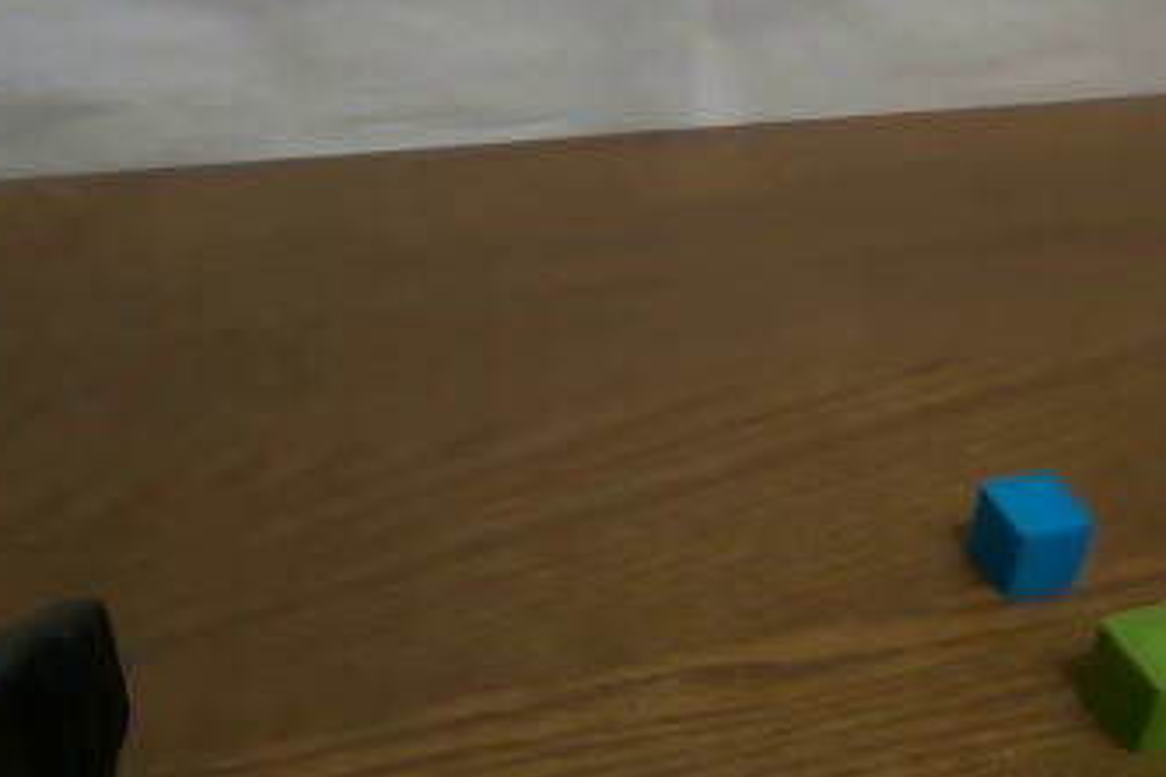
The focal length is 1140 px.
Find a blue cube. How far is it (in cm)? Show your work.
Pixel: (1034, 523)
Endpoints: (1029, 474), (1029, 596)
Size in pixels = 596 - 474 = 122 px
Physical size: about 3.9 cm
Distance = focal length * physical size / size in pixels = 1140 * 3.9 / 122 = 36.4 cm
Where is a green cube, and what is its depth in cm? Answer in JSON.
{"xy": [1150, 677], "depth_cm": 30.5}
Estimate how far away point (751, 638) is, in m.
0.341
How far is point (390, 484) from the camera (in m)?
0.392
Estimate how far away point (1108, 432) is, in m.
0.441
